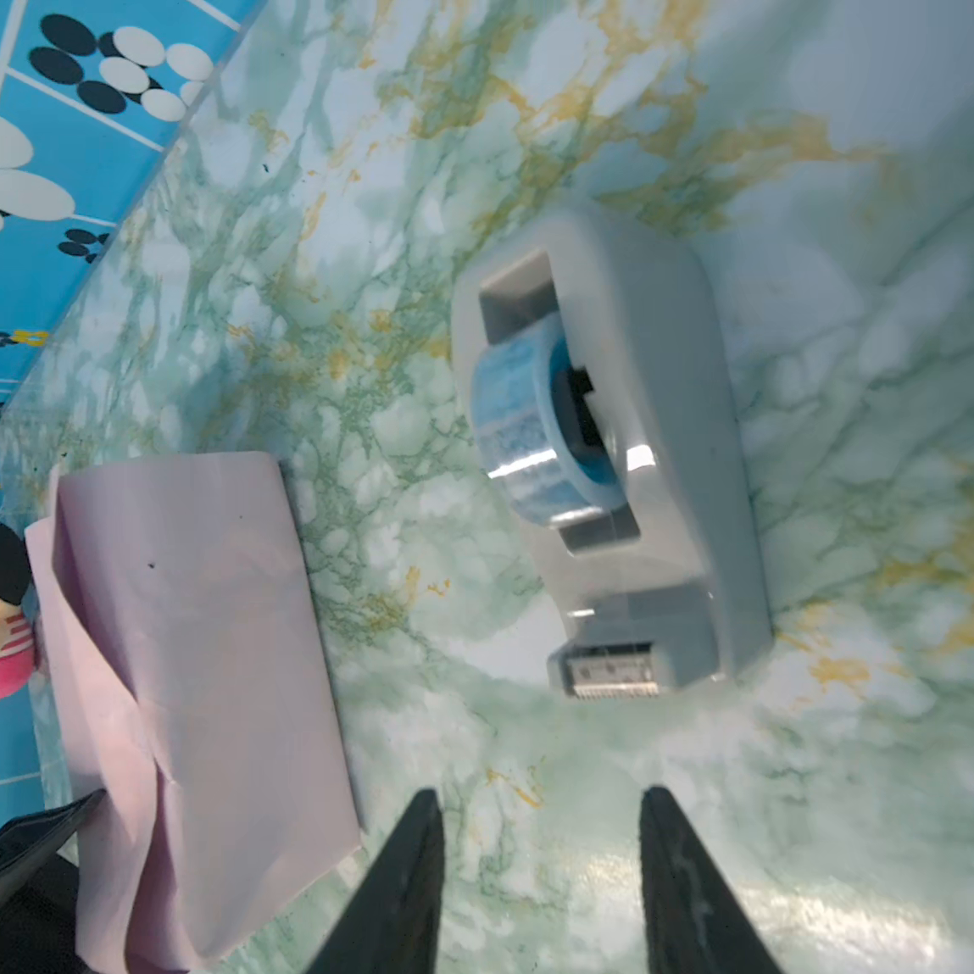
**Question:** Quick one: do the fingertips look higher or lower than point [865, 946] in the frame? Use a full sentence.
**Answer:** In the frame, the fingertips appear higher than point [865, 946].

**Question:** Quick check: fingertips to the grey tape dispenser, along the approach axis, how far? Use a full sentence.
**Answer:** Depth-wise, along the approach, the grey tape dispenser lies in front of the fingers by 5.5 cm.

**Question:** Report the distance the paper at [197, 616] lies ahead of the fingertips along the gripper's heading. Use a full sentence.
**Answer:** Ignoring sideways offset, the paper is ahead of the fingertips along the gripper's pointing direction by 12.6 cm.

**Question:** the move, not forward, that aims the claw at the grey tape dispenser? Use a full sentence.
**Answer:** The planar move that aligns the end effector with the grey tape dispenser is 2.2 cm to the right and 4.2 cm up.

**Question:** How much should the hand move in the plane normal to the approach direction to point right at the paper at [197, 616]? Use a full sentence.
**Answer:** The alignment correction needed for the paper at [197, 616] in gripper coordinates is 13.7 cm to the left and 5.8 cm down.

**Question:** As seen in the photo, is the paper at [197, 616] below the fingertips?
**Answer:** No.

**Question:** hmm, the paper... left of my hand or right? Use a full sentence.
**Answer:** To line up with the paper, the gripper must shift left.

